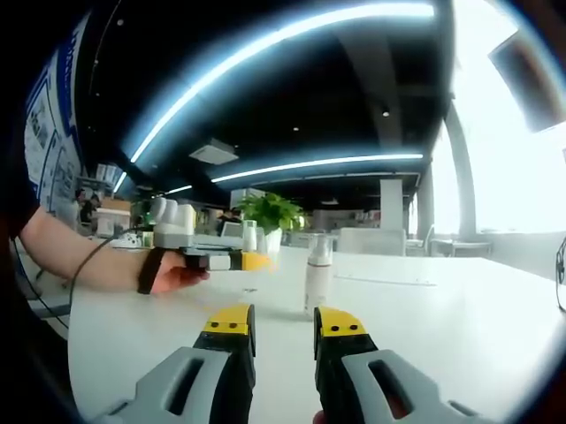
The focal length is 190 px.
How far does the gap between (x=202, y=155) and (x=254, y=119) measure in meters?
1.729

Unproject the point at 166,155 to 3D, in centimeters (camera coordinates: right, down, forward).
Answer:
(-312.2, -155.4, 376.2)

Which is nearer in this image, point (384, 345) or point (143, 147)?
point (384, 345)

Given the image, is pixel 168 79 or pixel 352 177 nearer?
pixel 168 79

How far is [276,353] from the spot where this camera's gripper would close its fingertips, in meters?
0.087

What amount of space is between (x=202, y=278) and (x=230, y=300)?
0.060 m

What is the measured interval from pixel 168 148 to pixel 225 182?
79.87 inches

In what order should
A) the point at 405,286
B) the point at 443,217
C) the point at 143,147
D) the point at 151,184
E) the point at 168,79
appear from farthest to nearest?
the point at 151,184, the point at 143,147, the point at 443,217, the point at 168,79, the point at 405,286

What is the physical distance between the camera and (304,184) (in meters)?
5.309

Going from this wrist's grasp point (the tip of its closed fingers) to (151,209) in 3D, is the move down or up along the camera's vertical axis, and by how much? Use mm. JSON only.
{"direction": "up", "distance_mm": 67}

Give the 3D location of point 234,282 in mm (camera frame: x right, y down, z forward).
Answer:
(-127, 144, 390)

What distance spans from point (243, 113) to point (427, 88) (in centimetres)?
289.5

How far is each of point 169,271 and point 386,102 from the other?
297.4cm

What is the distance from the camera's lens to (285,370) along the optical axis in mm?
125

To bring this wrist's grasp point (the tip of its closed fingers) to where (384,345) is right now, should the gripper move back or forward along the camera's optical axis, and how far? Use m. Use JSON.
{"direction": "forward", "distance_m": 0.026}

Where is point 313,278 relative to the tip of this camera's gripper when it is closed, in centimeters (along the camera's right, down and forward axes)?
(1.8, 2.5, 11.1)

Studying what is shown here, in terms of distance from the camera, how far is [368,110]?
238.1cm

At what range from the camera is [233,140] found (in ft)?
11.446

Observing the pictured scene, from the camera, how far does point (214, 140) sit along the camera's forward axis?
346.3 centimetres

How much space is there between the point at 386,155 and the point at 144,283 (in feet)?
13.442

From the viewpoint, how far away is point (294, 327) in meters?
0.211

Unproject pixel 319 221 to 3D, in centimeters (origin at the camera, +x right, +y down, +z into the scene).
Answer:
(77.2, 9.2, 516.0)

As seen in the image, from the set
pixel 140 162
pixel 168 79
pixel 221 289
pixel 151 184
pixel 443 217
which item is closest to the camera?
pixel 221 289

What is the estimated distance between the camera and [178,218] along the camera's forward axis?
238 mm

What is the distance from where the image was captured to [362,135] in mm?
3022

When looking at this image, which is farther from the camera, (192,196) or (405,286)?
(192,196)

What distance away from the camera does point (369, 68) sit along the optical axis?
5.214ft
